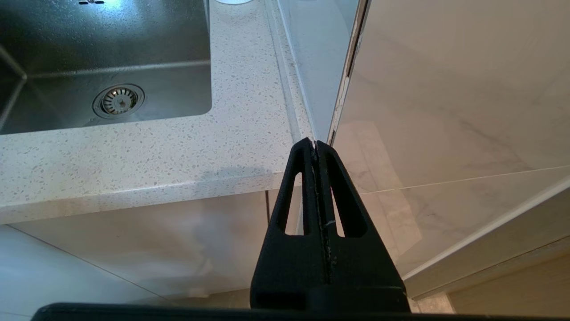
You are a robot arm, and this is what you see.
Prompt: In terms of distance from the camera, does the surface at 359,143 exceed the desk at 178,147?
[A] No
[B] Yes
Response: A

